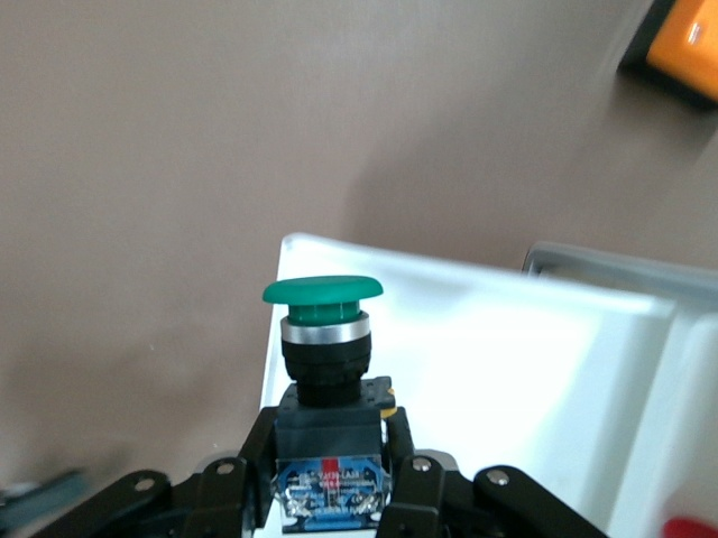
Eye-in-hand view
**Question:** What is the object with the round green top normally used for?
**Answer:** It is pressed by hand to operate an electrical circuit, such as starting a machine.

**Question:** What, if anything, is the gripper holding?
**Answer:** It is holding a push-button switch with a green mushroom-shaped top.

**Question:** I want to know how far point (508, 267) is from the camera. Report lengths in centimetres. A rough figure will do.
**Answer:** ~32 centimeters

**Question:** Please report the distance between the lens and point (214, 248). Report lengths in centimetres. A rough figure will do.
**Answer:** ~32 centimeters

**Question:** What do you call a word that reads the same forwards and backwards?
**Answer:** It is called a palindrome.

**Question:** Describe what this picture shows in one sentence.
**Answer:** A black gripper holds a green-topped push button above a plain brownish surface, with a white tray behind it and part of an orange and black object in the top right corner.

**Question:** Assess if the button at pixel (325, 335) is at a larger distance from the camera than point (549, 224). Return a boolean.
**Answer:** false

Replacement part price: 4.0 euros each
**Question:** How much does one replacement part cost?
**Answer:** 4.0 euros

